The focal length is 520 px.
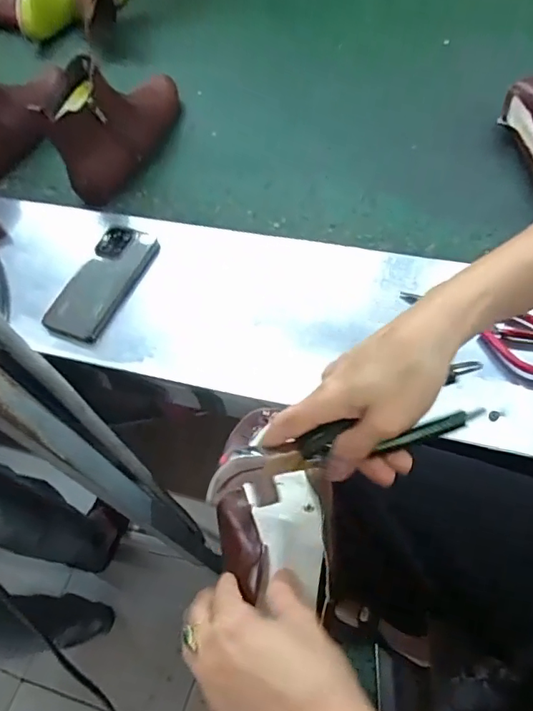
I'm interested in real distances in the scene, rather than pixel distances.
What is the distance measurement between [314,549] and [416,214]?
0.52 metres

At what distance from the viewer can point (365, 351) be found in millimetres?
308

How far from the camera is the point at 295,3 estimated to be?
3.624 feet

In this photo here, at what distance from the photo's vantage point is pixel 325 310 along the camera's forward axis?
0.63 meters

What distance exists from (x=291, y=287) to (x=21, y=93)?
2.027 feet

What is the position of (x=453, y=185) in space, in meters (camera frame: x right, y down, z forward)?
(0.260, -0.227, 0.736)

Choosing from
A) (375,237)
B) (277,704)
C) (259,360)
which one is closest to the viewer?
(277,704)

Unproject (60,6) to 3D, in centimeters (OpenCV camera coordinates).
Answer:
(-37.3, -62.9, 110.3)

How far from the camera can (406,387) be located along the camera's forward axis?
0.29m

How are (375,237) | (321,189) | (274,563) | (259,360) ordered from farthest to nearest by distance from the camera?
(321,189) → (375,237) → (259,360) → (274,563)

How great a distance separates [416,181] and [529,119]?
0.15 metres

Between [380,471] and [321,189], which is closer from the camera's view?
[380,471]

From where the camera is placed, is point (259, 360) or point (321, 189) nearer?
point (259, 360)

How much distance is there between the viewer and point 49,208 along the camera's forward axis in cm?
80.7

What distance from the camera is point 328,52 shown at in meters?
0.99

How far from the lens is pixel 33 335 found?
0.67m

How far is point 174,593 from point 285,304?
0.97 metres

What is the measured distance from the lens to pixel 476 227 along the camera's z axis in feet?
2.25

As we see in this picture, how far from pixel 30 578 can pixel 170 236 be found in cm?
91.0

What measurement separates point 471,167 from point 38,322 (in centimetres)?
61.0

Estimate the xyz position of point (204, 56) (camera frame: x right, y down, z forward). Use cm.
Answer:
(-10.0, -50.0, 99.1)

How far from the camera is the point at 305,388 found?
569 millimetres

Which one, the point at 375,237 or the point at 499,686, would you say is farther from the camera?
the point at 375,237
